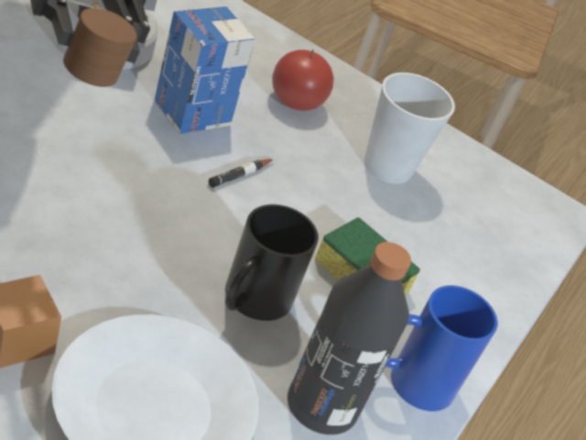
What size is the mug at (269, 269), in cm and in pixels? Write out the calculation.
Physical size ≈ 11.4 cm
Edge pixels: (253, 318), (290, 207)
Size in pixels = sqrt((290 - 253)^2 + (318 - 207)^2) = 117 px
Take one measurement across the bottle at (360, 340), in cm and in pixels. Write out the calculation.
Physical size ≈ 6.7 cm
Edge pixels: (319, 319), (390, 355)
Size in pixels = sqrt((390 - 319)^2 + (355 - 319)^2) = 80 px
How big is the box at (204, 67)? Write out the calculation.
Physical size ≈ 14.4 cm
Edge pixels: (191, 131), (218, 7)
Size in pixels = sqrt((218 - 191)^2 + (131 - 7)^2) = 127 px
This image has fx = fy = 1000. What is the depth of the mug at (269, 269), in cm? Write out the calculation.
Distance from the camera = focal length * physical size / size in pixels = 1000 * 11.4 / 117 = 97.4 cm
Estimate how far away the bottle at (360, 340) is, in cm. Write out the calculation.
Distance from the camera = focal length * physical size / size in pixels = 1000 * 6.7 / 80 = 83.8 cm
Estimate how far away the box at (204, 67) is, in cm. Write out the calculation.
Distance from the camera = focal length * physical size / size in pixels = 1000 * 14.4 / 127 = 113.4 cm
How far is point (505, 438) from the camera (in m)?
2.13
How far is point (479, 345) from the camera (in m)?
0.89
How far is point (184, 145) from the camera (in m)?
1.15
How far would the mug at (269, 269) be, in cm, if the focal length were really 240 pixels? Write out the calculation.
Distance from the camera = focal length * physical size / size in pixels = 240 * 11.4 / 117 = 23.4 cm
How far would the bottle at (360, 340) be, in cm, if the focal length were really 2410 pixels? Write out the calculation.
Distance from the camera = focal length * physical size / size in pixels = 2410 * 6.7 / 80 = 201.8 cm
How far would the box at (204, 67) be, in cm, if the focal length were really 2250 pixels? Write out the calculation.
Distance from the camera = focal length * physical size / size in pixels = 2250 * 14.4 / 127 = 255.1 cm
